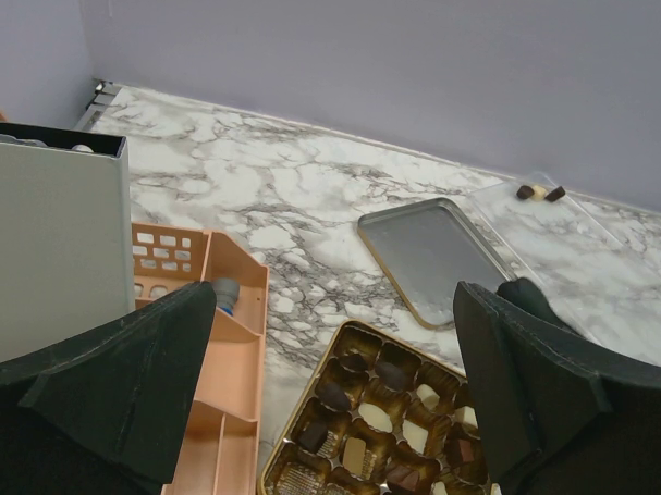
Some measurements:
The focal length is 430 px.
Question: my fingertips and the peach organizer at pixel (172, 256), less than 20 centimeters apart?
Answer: No

